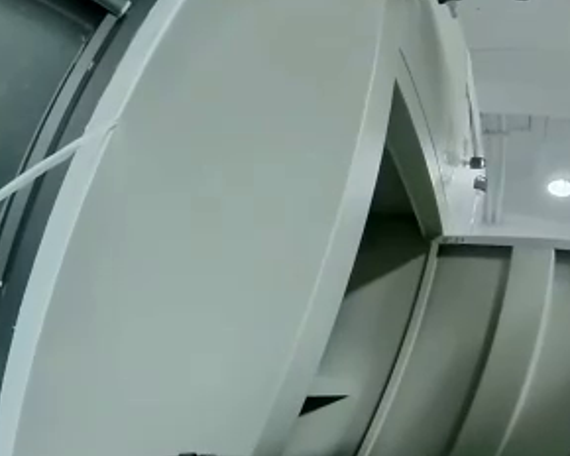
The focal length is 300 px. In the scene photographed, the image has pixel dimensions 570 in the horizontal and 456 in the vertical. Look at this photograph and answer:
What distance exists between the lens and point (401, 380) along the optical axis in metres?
0.315

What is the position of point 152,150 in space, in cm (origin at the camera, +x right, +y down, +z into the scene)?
(-12.8, -8.4, 28.6)

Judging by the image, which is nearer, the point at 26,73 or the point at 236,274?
the point at 236,274

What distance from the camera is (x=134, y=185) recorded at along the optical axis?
0.279 m

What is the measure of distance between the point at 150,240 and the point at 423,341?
31.0 cm

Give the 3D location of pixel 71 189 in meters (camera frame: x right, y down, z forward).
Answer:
(-0.406, -0.100, 0.500)

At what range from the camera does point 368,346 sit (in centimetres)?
36.6

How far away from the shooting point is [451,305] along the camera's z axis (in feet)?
1.079

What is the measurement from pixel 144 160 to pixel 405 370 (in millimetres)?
366

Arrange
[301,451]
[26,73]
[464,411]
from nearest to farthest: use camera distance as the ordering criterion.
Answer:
[464,411], [301,451], [26,73]

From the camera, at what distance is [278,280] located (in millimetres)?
138

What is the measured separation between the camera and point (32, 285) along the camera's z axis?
45.8 centimetres

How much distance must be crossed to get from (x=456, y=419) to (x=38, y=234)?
2.535 ft

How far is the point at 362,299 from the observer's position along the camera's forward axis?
0.404 m

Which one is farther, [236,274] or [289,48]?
[289,48]

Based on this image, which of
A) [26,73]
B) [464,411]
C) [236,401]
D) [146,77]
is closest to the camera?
[236,401]

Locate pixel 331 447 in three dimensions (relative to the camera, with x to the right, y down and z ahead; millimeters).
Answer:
(76, 269, 319)

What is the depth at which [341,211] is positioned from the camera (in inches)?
5.44

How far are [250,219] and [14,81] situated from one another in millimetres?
917

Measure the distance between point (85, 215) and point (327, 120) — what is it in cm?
34.0

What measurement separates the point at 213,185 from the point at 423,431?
32.0 cm

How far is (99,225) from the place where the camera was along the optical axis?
302 millimetres

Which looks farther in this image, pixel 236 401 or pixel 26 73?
pixel 26 73
